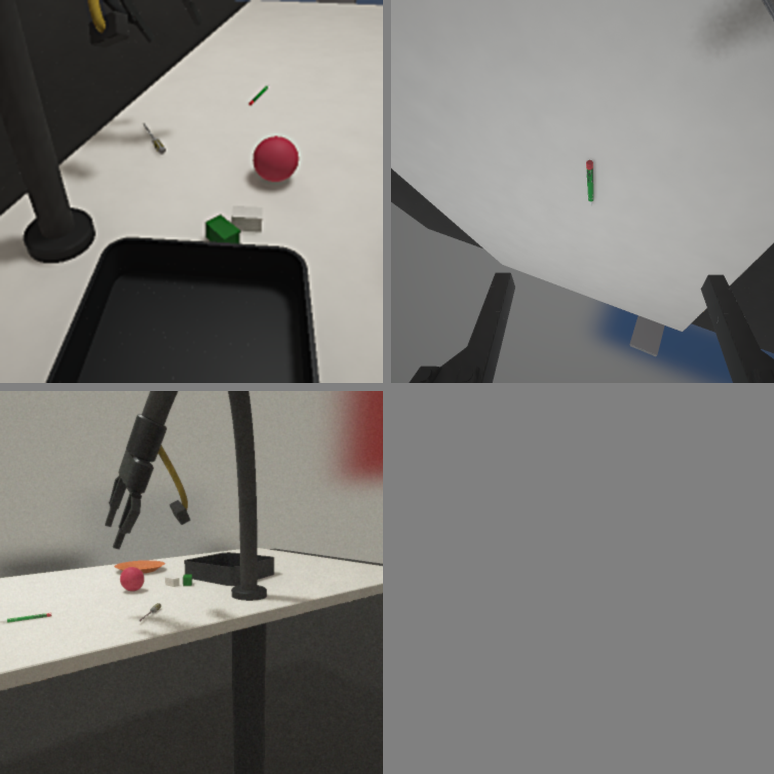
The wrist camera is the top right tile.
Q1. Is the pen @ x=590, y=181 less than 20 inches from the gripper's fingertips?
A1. Yes.

